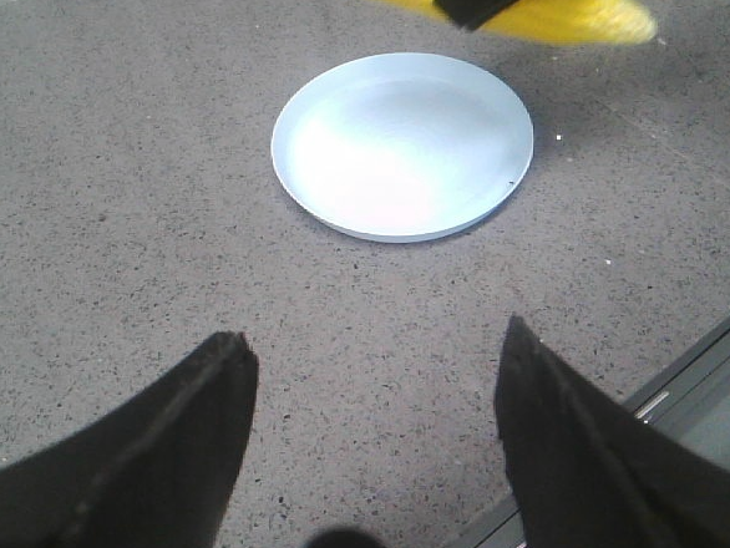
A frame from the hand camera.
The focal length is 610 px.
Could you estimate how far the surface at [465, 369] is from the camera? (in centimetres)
I'd estimate 34.0 cm.
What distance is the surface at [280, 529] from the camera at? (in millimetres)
It's about 303 mm away.
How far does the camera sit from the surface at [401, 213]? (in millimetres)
It's about 401 mm away.
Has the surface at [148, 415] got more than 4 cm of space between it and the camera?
yes
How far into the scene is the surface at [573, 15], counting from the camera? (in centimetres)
Approximately 29.6 cm.
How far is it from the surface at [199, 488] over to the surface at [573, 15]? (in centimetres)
They're about 28.7 cm apart.
